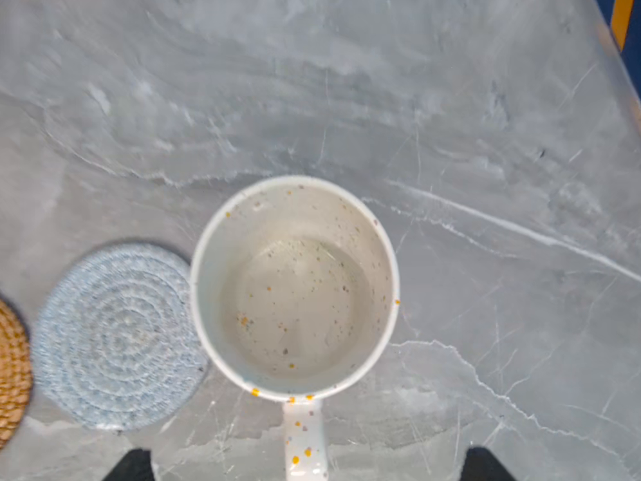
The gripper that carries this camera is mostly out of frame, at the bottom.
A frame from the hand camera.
Operator: Quick check: fingertips to the speckled cup at 293,287, along the approach axis, how far?
[1] 6.4 inches
[2] 3.9 inches
Robot: [1]
